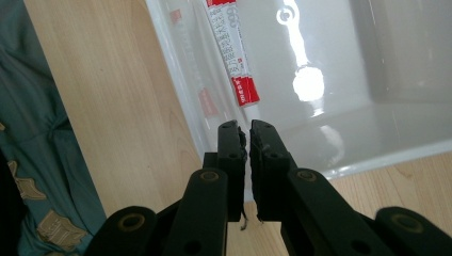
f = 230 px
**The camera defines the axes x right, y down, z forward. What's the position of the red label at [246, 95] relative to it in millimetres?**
(22, -33, 230)

